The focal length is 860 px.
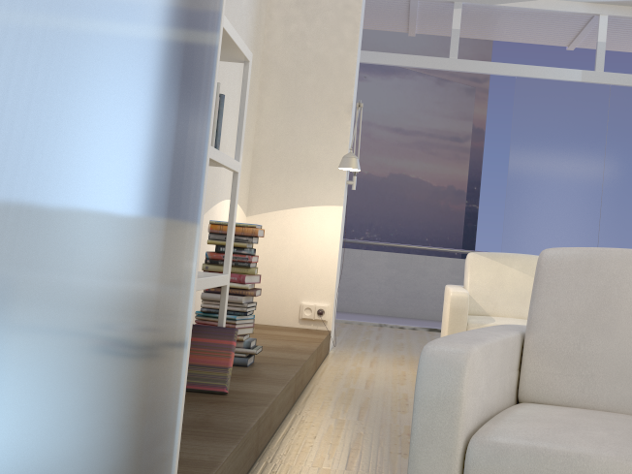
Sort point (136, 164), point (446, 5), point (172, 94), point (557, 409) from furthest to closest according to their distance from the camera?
1. point (446, 5)
2. point (557, 409)
3. point (172, 94)
4. point (136, 164)

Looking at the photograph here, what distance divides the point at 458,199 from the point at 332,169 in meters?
9.69

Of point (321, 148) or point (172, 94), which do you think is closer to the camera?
point (172, 94)

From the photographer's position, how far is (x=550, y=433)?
6.69 ft

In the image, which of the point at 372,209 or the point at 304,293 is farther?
the point at 372,209

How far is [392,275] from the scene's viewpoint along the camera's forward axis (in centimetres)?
1004

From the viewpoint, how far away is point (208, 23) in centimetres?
190

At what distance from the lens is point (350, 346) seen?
6912 mm

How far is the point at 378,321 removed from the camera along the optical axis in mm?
9151

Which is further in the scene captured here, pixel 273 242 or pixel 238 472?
pixel 273 242

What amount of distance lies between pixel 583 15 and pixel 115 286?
8.50 metres

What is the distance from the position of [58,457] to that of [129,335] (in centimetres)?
31

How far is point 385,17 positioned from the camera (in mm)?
9932

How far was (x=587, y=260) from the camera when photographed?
8.46ft

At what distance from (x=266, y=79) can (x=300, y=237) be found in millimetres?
1208

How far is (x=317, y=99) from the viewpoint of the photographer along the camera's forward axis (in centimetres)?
643

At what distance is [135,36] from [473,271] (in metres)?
5.18

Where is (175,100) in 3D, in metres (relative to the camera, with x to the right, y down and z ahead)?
(-0.27, -0.27, 1.69)

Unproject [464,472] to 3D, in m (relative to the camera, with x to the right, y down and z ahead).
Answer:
(0.35, 0.56, 2.04)

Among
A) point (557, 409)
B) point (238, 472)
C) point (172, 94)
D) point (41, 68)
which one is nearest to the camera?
point (41, 68)

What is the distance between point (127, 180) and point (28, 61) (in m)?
0.43

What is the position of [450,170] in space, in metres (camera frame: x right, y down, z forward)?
(2.47, -1.23, 15.63)

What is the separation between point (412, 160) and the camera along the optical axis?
595 inches
